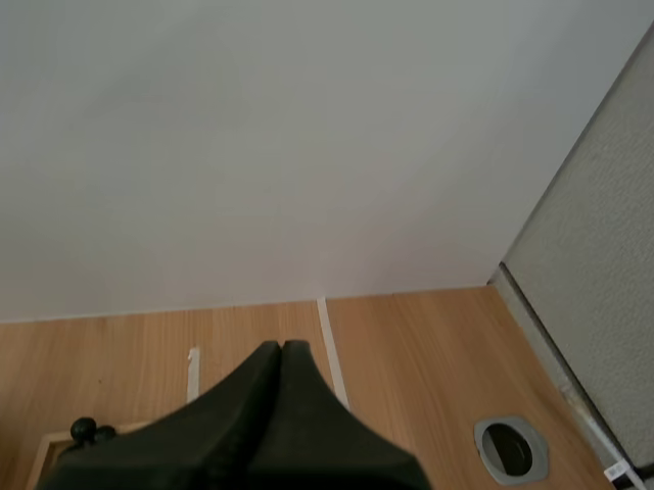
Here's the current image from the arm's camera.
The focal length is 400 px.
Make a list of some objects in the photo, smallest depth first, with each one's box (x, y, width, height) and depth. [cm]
- black round knob: [71, 418, 25, 25], 35.7 cm
- black round knob: [94, 426, 24, 17], 35.8 cm
- wooden tray: [26, 423, 122, 67], 36.6 cm

